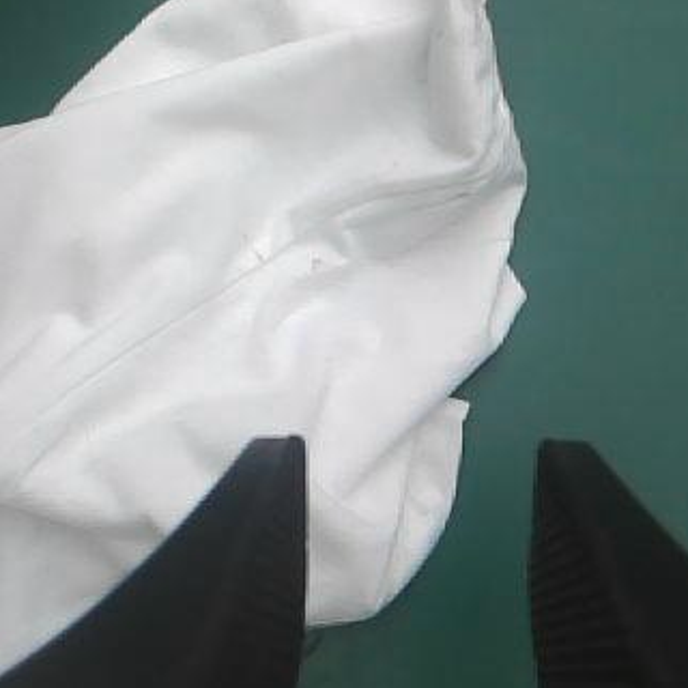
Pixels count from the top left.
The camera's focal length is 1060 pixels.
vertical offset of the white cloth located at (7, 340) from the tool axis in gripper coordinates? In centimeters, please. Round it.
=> 8 cm down
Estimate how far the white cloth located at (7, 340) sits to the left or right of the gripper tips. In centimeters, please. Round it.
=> 13 cm to the left
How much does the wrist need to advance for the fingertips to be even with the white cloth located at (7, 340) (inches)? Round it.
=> 8 in
